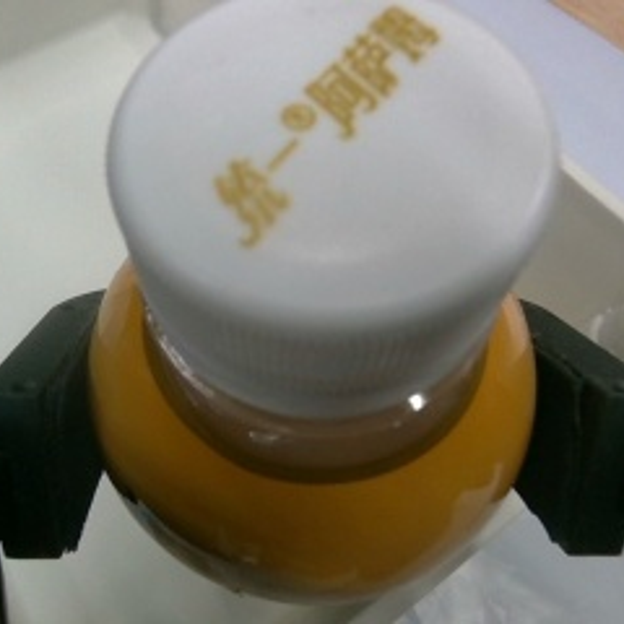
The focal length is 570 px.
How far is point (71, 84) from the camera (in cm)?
27.5
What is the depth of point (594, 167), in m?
0.25
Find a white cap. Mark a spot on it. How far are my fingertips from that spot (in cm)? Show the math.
Where the fingertips would meet: at (305, 354), depth: about 11.2 cm
White cap: at (334, 146), depth: about 4.9 cm
Forward = object depth - fingertip depth = 4.9 - 11.2 = -6.3 cm
Right of the fingertips: about -0.3 cm
Down from the fingertips: about -2.3 cm
Straight-line distance = sqrt(forward^2 + right^2 + down^2) = sqrt((-6.3)^2 + (-0.3)^2 + (-2.3)^2) = 6.7 cm
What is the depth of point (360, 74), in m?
0.05
